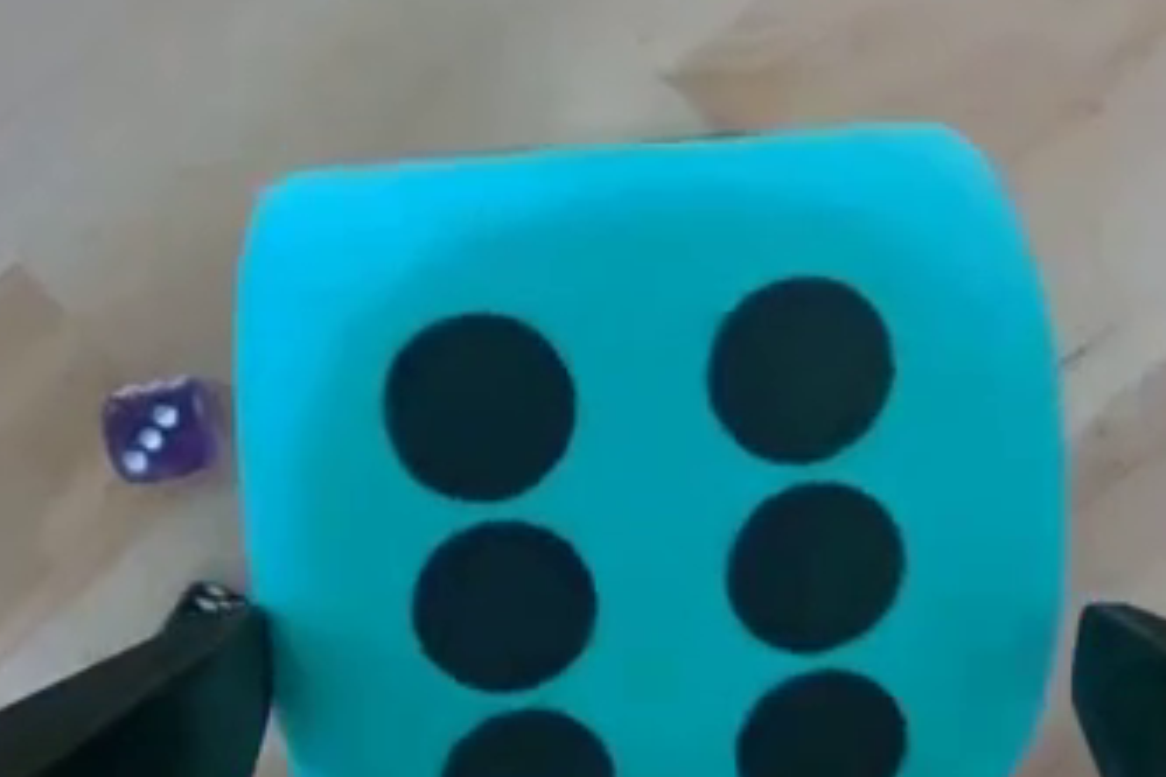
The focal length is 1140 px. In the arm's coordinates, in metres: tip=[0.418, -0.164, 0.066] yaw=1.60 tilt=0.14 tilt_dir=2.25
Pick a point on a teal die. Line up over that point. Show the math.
Teal die: pixel (646, 523)
Going straight down, the gripper lands at: (682, 644)
Error right in the image: about -0.003 m
Error up in the image: about 0.012 m
Image right, in the arm's axes = (cos(yaw), sin(yaw)) = (cos(1.60), sin(1.60)) = (-0.029, 1.000)
Image up, in the arm's axes = (-sin(yaw), cos(yaw)) = (-1.000, -0.029)
Move = error right * image right + error up * image up = -0.003 * (-0.029, 1.000) + 0.012 * (-1.000, -0.029) = (-0.012, -0.003) m
New position = tip + move = (0.418, -0.164) + (-0.012, -0.003) = (0.406, -0.167) m
Length of the move = sqrt((-0.012)^2 + (-0.003)^2) = 0.012 m
Already lined up (within 0.02 m)? 0.012 < 0.02, so yes
